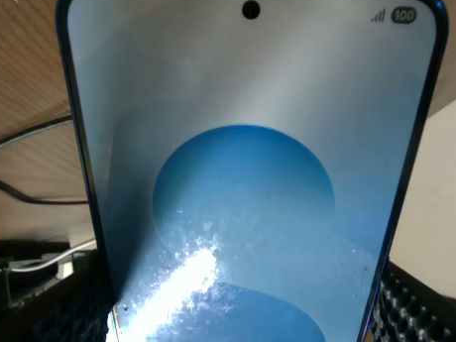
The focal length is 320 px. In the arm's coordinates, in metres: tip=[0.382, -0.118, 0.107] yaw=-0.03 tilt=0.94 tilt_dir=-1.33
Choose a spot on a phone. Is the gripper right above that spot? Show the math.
Phone: pixel (252, 88)
Spot straight below the gripper: (239, 278)
Error right in the picture ~ 0.017 m
Error up in the picture ~ 0.038 m
Picture right, in the arm's axes = (cos(yaw), sin(yaw)) = (cos(-0.03), sin(-0.03)) = (1.000, -0.030)
Picture up, in the arm's axes = (-sin(yaw), cos(yaw)) = (0.030, 1.000)
Move = error right * picture right + error up * picture up = 0.017 * (1.000, -0.030) + 0.038 * (0.030, 1.000) = (0.018, 0.037) m
Target = tip + move = (0.382, -0.118) + (0.018, 0.037) = (0.400, -0.081) m
Length of the move = sqrt(0.018**2 + 0.037**2) = 0.041 m
Lined up (within 0.02 m)? 0.041 >= 0.02, so no
